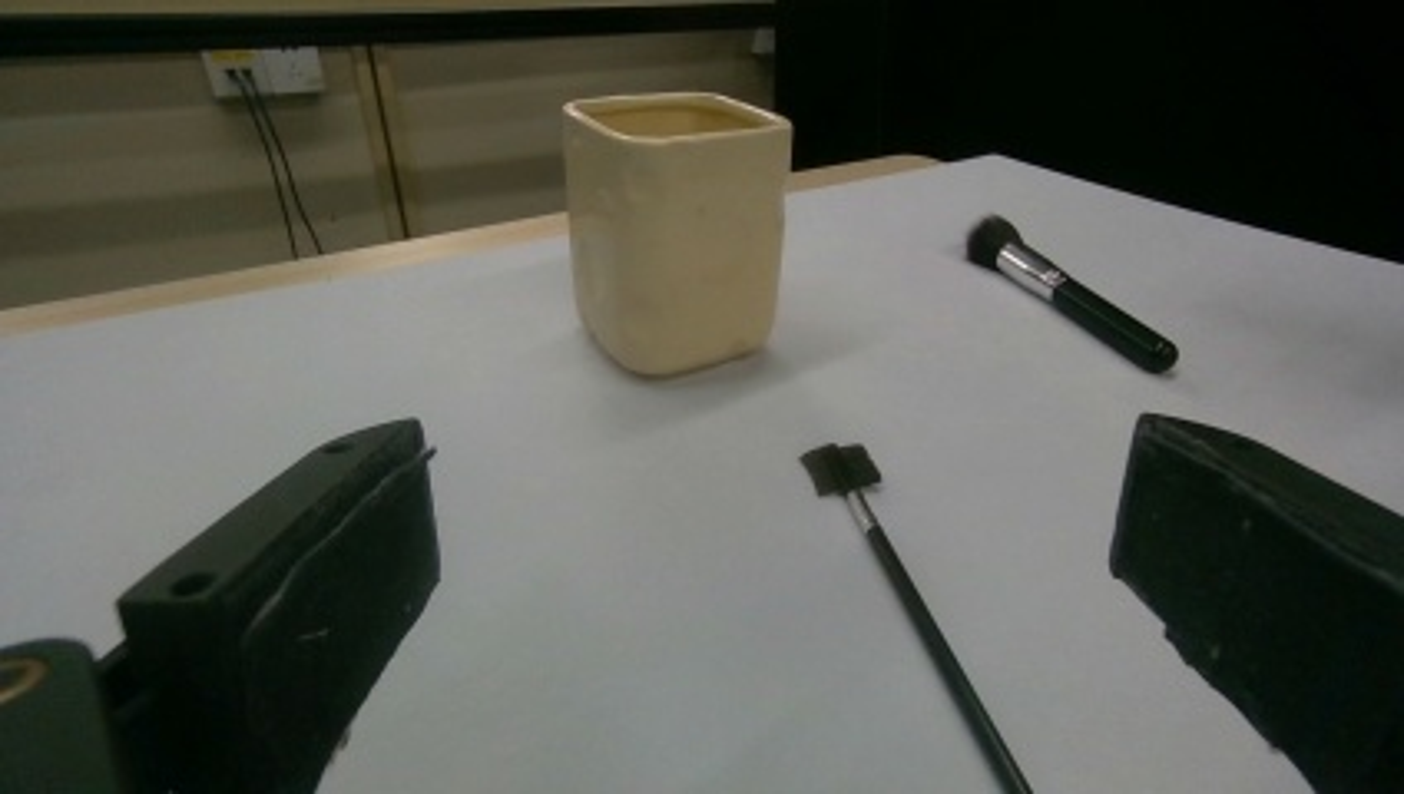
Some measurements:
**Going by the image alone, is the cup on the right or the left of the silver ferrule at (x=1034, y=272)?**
left

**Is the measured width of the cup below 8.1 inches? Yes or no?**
yes

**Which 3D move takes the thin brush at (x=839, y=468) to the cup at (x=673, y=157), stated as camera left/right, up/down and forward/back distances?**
left: 2.5 inches; up: 4.7 inches; back: 0.2 inches

